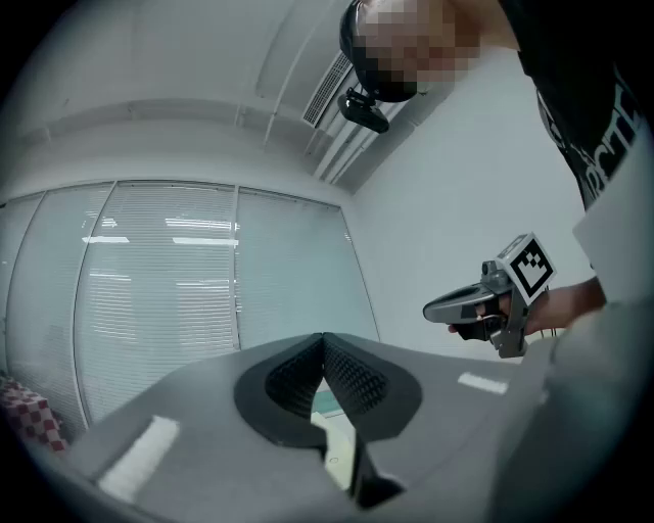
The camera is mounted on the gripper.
Which sits further from the lens, pixel <290, 301> or pixel <325, 243>?
Answer:
Pixel <325, 243>.
Which is at a greater distance from the camera, pixel <464, 247> or pixel <348, 152>?
Answer:
Pixel <348, 152>.
Measured from the camera, is pixel <365, 226> farther than pixel <318, 293>?
Answer:
Yes.
